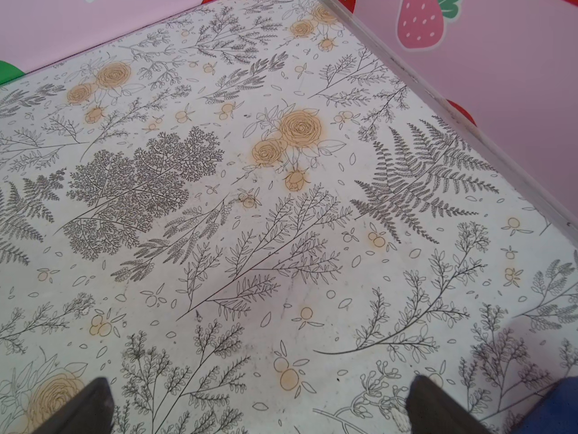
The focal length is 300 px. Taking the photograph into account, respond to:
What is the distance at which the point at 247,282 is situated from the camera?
22.9cm

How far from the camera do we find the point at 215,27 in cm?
36.2

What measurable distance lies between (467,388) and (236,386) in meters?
0.148

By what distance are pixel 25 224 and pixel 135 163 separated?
10.5cm

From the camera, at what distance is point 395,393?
20.1cm

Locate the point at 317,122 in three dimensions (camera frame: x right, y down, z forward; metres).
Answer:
(0.026, -0.085, 0.299)

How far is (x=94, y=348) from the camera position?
205 millimetres

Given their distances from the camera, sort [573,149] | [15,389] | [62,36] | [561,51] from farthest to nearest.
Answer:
[62,36] > [573,149] > [561,51] > [15,389]

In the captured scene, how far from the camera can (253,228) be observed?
0.817ft

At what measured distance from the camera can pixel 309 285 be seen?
22.9 cm

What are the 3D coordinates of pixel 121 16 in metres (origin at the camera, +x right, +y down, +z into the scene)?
(-0.212, -0.236, 0.367)

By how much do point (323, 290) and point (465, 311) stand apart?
9.8cm

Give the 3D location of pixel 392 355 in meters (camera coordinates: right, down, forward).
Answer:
(0.068, 0.087, 0.211)

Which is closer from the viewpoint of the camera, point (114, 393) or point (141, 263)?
point (114, 393)

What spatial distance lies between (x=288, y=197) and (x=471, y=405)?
0.180 m

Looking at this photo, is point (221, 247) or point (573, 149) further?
point (573, 149)

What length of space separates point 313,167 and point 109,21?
0.321m

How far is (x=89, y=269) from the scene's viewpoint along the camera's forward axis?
0.230m

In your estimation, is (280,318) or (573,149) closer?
(280,318)

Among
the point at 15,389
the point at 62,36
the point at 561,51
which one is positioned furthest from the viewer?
the point at 62,36

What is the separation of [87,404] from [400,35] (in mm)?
438

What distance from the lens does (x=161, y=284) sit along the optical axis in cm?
22.6

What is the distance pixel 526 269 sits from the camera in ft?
0.787
